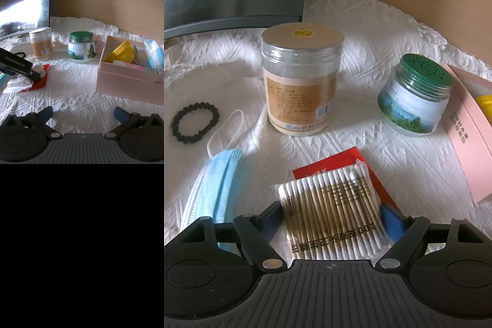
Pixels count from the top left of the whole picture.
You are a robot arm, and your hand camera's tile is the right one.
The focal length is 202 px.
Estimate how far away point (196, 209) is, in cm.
13.4
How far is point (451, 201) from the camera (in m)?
0.18
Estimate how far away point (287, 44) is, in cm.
13.6
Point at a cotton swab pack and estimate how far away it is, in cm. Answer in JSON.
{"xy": [330, 208], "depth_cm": 12.4}
